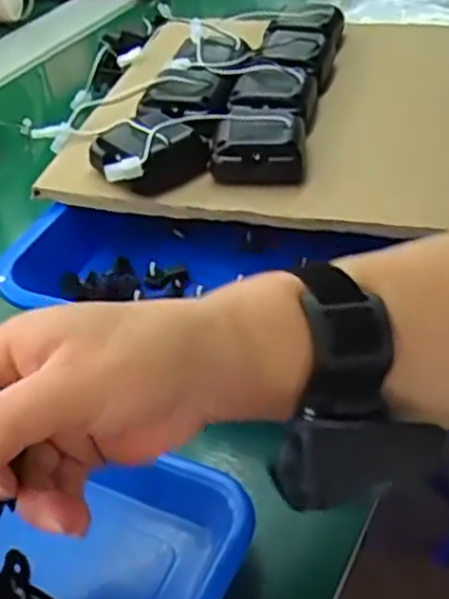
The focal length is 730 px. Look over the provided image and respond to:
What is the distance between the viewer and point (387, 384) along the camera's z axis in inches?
12.21

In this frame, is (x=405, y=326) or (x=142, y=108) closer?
(x=405, y=326)

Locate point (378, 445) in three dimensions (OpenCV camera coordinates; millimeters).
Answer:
(61, 59, 297)

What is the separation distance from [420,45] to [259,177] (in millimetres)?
329

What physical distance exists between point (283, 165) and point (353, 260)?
206 mm

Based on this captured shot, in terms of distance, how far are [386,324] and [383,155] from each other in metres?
0.657

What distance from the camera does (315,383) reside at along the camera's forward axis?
0.295m

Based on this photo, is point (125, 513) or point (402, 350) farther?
point (125, 513)

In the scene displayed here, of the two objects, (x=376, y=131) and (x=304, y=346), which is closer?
(x=304, y=346)

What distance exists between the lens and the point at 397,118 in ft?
2.821

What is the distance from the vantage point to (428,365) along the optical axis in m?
0.311

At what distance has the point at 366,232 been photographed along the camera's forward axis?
488 millimetres

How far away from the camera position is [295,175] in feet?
1.679

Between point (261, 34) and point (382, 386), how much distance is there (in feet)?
1.588

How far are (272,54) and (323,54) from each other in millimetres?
44

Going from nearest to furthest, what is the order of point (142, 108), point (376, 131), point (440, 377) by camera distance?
point (440, 377) < point (142, 108) < point (376, 131)

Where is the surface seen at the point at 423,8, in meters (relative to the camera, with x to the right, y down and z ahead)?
(0.232, -0.341, 0.883)

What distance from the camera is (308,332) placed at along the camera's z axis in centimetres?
28.9

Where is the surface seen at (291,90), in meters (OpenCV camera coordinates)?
(0.051, -0.161, 0.572)

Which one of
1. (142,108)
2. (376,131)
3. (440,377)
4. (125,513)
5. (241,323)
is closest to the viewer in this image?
(241,323)

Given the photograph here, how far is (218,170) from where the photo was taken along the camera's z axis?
20.51 inches

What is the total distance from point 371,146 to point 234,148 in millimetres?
436

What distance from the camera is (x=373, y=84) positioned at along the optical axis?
81.4 centimetres
